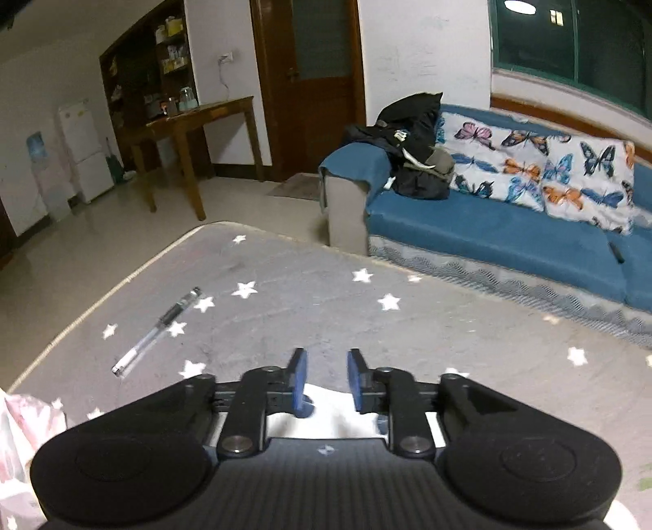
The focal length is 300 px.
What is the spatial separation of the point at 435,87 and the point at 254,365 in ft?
5.956

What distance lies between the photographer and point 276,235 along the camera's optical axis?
1.426 ft

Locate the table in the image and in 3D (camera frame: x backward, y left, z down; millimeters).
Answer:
(326, 309), at (-311, 0, 28)

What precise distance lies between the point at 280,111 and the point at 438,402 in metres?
2.443

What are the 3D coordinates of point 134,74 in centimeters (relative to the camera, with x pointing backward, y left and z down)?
(-258.7, 246.0, -265.7)

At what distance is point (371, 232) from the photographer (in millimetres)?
1185

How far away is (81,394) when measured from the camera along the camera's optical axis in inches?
9.08

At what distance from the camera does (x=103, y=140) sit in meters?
3.073

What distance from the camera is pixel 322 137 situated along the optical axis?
2088 mm

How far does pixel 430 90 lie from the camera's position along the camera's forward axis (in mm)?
1443

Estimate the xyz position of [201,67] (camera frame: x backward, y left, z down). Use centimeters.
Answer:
(-207.7, 114.1, -196.5)

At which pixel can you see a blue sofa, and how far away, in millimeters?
(509, 236), 963 millimeters

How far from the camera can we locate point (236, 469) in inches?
1.74

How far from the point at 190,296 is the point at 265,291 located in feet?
0.313

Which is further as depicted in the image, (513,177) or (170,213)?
(170,213)

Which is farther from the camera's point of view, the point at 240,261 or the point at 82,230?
the point at 82,230

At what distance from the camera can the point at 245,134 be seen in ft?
7.671

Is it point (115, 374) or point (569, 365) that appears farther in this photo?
point (115, 374)

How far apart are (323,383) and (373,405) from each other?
0.160 m

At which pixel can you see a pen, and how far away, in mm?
(157, 332), 298 mm
